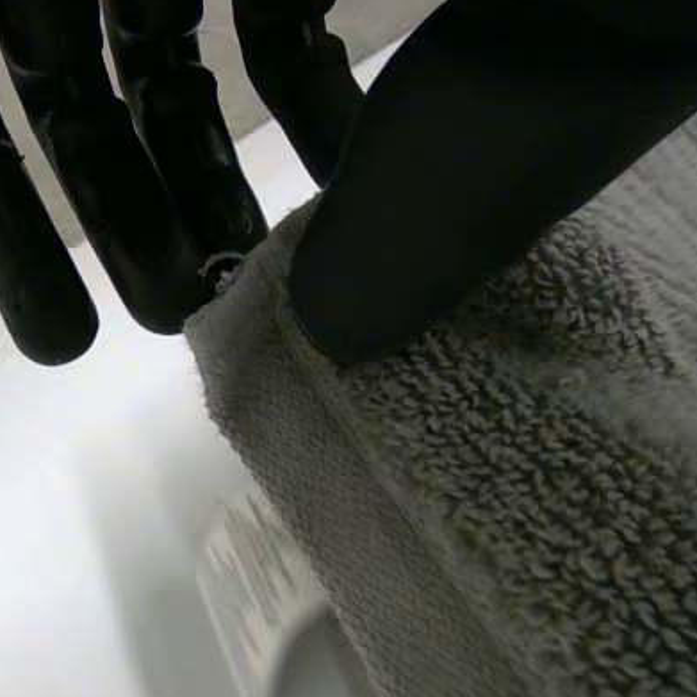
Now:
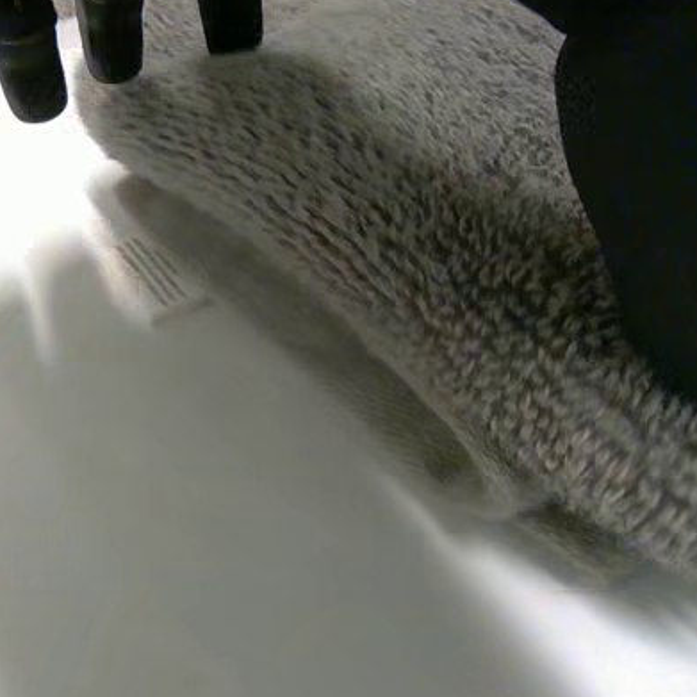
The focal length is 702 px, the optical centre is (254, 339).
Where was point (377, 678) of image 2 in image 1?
out of view
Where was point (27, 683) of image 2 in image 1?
out of view
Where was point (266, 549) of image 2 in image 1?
out of view
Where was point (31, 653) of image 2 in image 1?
out of view
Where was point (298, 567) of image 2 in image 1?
out of view
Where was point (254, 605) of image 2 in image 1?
out of view
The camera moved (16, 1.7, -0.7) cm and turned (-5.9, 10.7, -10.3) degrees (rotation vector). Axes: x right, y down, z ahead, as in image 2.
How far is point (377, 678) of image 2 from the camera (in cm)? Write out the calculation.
Same point in image 1: out of view, so can't triangulate
Estimated depth ~ 19.8 cm
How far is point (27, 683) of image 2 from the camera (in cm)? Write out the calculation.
Same point in image 1: out of view, so can't triangulate
Estimated depth ~ 20.8 cm
